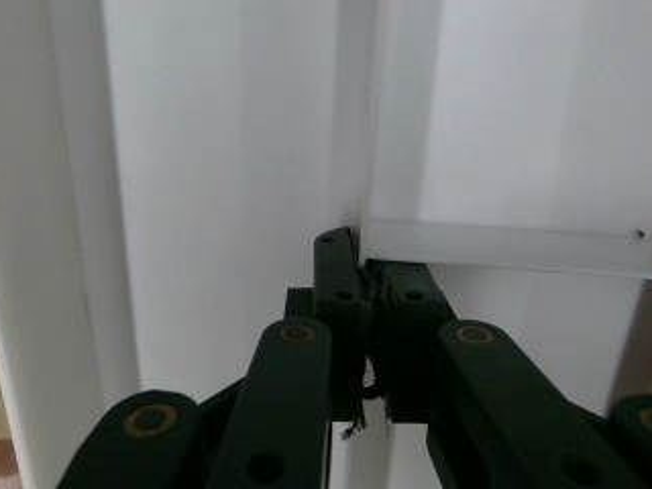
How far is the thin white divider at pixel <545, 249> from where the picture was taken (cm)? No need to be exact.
Estimated at 14 cm.
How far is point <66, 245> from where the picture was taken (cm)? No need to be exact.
Estimated at 17 cm.
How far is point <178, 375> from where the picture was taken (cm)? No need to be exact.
Estimated at 19 cm.
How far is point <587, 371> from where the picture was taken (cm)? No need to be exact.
Estimated at 18 cm.
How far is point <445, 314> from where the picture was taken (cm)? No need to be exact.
Estimated at 8 cm.
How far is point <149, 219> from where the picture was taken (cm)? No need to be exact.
Estimated at 17 cm.
